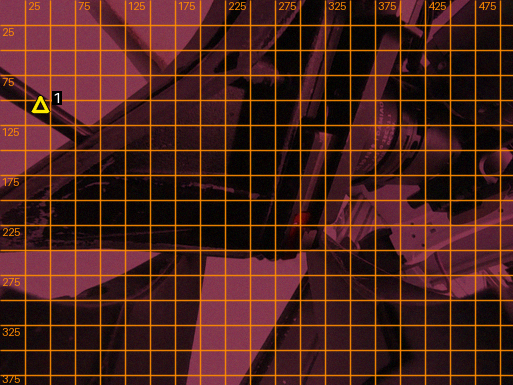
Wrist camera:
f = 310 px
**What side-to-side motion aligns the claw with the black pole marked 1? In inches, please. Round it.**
2 inches to the left

